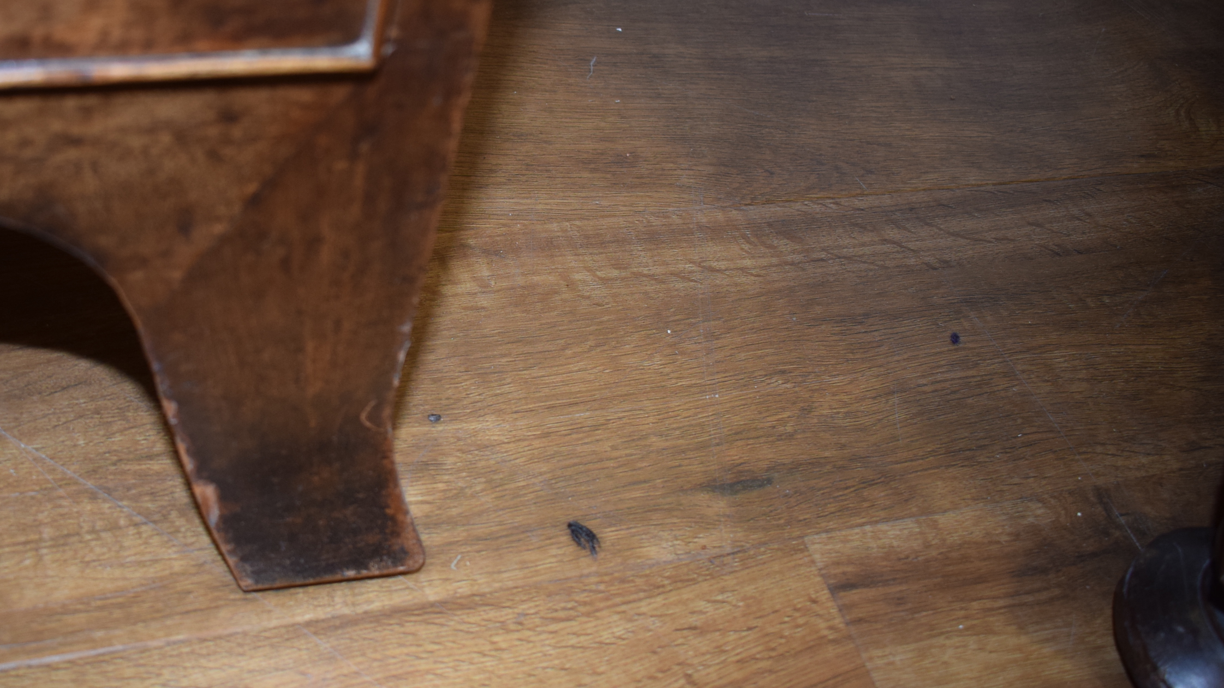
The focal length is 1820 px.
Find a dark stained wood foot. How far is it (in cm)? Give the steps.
Pixel: (302, 366)
Opposite edges: (273, 587), (365, 87)
Size in pixels = √((365 − 273)² + (587 − 87)²) = 508 px
Actual size ≈ 14.5 cm
Depth = focal length × actual size ÷ size in pixels = 1820 × 14.5 ÷ 508 = 51.9 cm
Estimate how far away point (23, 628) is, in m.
0.571
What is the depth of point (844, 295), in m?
0.714
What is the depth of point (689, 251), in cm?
71.6
